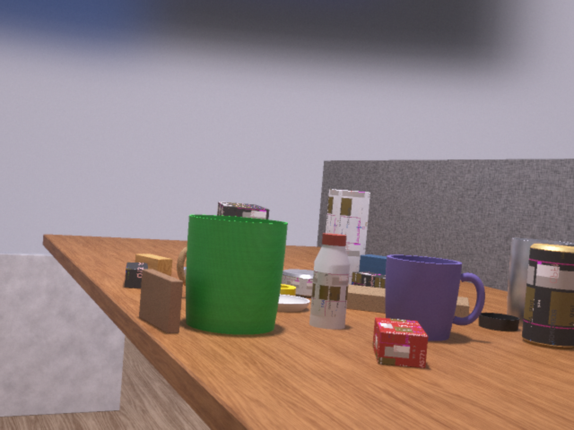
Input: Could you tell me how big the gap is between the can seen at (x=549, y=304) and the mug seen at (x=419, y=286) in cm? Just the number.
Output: 6.0
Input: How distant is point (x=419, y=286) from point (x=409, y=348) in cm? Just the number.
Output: 14.4
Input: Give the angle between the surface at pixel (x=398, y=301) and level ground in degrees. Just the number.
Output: 85
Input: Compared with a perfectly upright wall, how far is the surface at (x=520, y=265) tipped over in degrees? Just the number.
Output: 1
